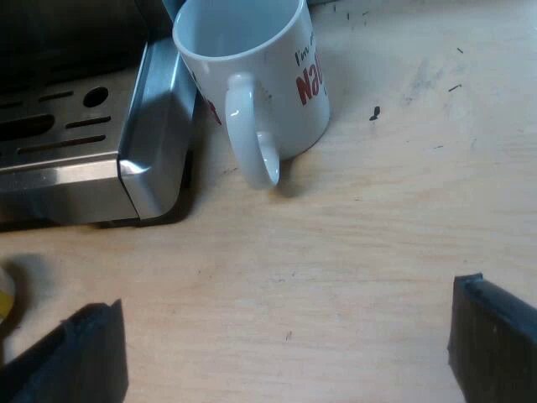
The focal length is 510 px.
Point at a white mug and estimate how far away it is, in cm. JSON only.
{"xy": [252, 71], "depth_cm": 28.8}
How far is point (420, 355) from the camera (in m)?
0.26
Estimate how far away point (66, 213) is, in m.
0.35
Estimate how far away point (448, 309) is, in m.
0.27
